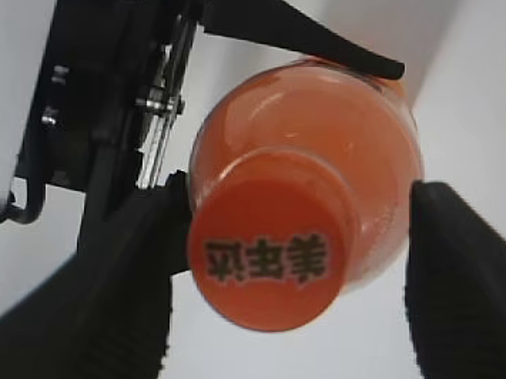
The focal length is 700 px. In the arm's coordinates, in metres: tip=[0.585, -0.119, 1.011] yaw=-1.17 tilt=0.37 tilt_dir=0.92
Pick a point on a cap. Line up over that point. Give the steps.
Cap: pixel (267, 255)
Going straight down, the gripper lands at: (292, 235)
Error right in the image: about -0.005 m
Error up in the image: about -0.003 m
Image right, in the arm's axes = (cos(yaw), sin(yaw)) = (cos(-1.17), sin(-1.17)) = (0.390, -0.921)
Image up, in the arm's axes = (-sin(yaw), cos(yaw)) = (0.921, 0.390)
Move = error right * image right + error up * image up = -0.005 * (0.390, -0.921) + (-0.003) * (0.921, 0.390) = (-0.005, 0.003) m
Target = tip + move = (0.585, -0.119) + (-0.005, 0.003) = (0.580, -0.116) m
Length of the move = sqrt((-0.005)^2 + 0.003^2) = 0.006 m
Already lined up (within 0.02 m)? 0.006 < 0.02, so yes
